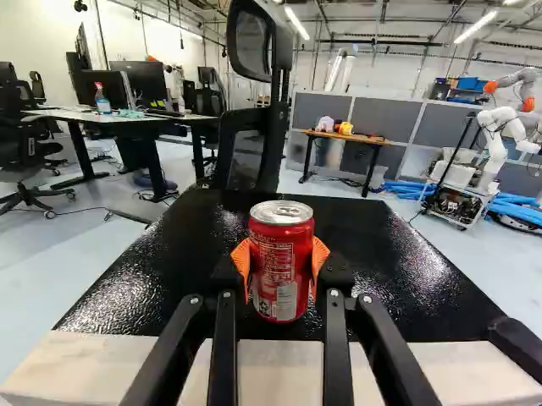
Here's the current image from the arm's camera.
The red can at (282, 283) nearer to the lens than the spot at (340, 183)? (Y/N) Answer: Y
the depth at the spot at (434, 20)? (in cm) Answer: 534.0 cm
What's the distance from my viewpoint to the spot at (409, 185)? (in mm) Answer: 2827 mm
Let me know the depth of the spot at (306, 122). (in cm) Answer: 301.7 cm
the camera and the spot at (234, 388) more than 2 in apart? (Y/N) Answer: Y
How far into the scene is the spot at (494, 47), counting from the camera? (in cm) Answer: 505.3 cm
